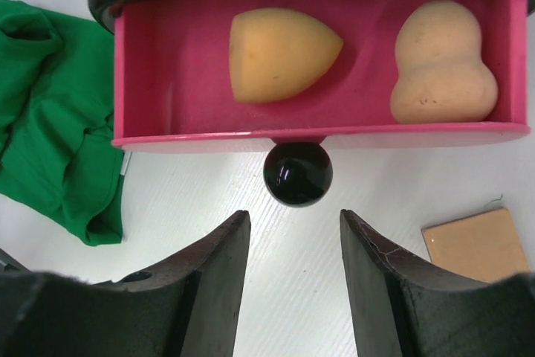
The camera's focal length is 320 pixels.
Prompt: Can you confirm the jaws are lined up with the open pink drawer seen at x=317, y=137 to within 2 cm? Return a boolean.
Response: false

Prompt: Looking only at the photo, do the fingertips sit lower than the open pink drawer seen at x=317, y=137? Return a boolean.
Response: true

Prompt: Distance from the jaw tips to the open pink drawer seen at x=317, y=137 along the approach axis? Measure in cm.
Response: 1.4

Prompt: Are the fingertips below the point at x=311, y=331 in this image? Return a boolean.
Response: false

